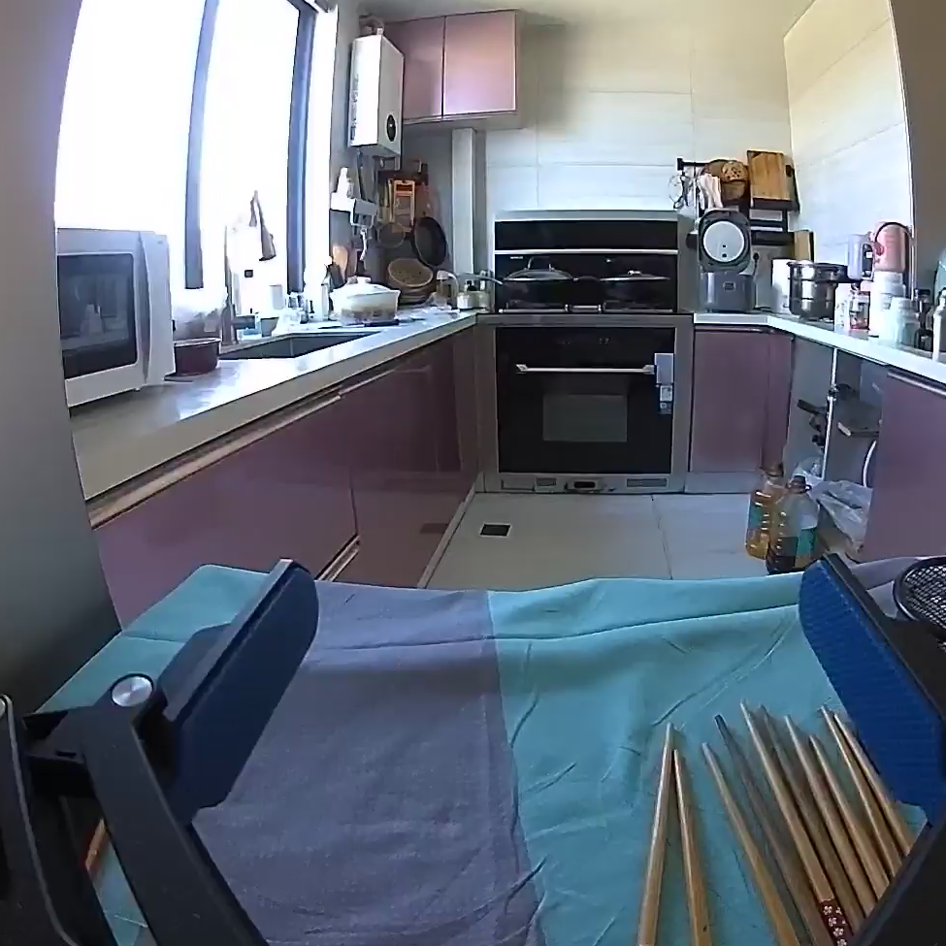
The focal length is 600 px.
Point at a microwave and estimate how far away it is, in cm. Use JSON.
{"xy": [114, 277], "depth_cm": 67.2}
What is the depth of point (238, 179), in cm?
179.2
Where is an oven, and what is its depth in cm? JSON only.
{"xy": [584, 404], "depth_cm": 253.7}
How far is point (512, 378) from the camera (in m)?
2.52
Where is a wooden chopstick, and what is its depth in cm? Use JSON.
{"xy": [762, 877], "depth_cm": 17.6}
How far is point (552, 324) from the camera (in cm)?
248.4
